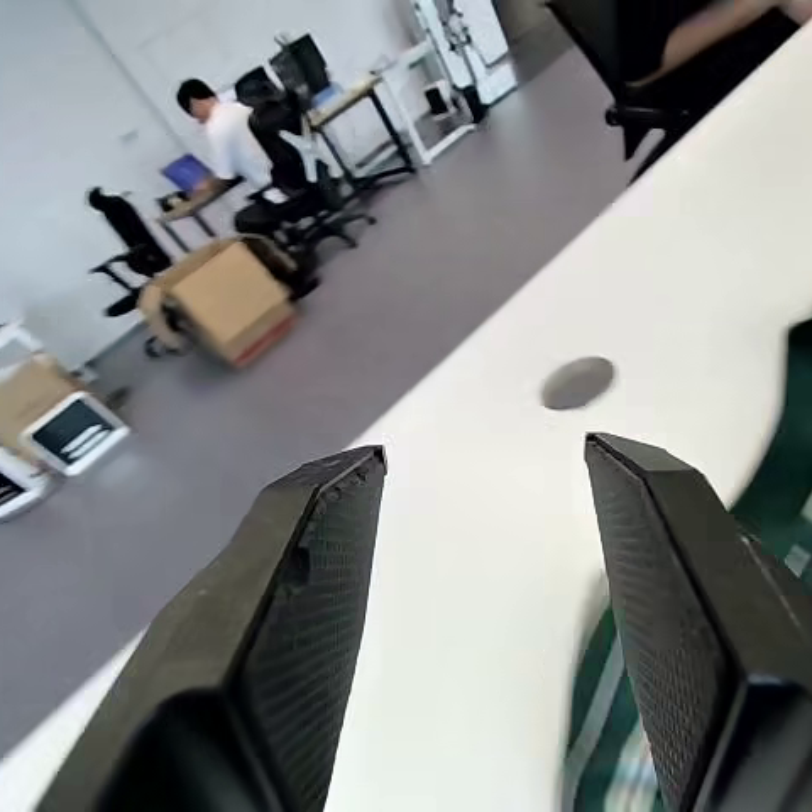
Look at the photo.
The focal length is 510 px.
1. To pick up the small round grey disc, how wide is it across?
approx. 5.9 cm
